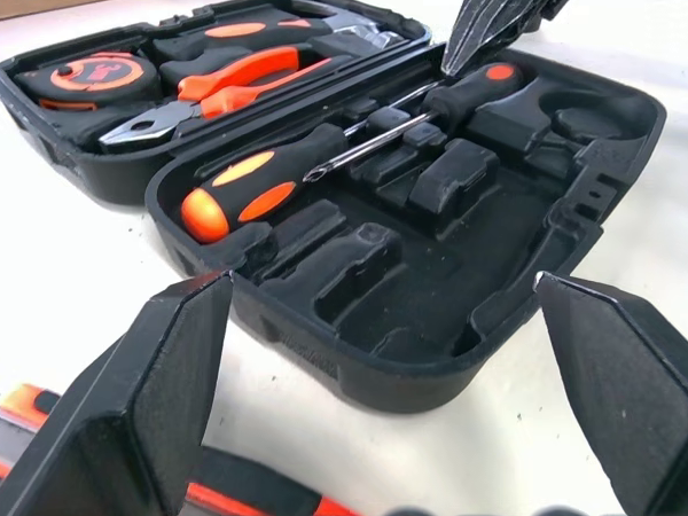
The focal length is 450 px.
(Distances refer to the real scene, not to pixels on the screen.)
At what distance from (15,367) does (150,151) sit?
0.094 meters

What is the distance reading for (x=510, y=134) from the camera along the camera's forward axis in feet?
0.735

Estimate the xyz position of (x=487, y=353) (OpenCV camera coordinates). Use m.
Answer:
(0.039, 0.026, 0.122)

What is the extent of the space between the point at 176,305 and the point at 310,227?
10.6 centimetres

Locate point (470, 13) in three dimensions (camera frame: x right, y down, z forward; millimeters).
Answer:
(65, -127, 233)

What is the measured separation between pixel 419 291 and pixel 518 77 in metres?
0.158

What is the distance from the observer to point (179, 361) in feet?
0.232

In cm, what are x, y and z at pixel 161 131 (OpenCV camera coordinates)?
(-8.3, -5.8, 20.7)

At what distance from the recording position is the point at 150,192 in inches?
6.63

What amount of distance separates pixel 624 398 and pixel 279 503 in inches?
3.14

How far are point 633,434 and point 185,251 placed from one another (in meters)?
0.134

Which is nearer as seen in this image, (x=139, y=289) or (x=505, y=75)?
(x=139, y=289)

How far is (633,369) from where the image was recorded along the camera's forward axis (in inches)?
2.70

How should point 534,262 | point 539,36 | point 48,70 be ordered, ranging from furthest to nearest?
point 539,36, point 48,70, point 534,262

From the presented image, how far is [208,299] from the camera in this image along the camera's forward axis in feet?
0.284

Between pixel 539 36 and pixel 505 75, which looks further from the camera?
pixel 539 36

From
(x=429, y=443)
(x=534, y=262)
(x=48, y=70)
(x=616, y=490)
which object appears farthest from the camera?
(x=48, y=70)

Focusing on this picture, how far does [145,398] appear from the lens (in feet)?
0.200

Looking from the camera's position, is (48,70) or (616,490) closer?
(616,490)

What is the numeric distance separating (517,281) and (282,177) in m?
0.099

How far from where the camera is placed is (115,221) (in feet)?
0.652

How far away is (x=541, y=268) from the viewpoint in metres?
0.152

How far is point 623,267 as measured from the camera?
0.177m
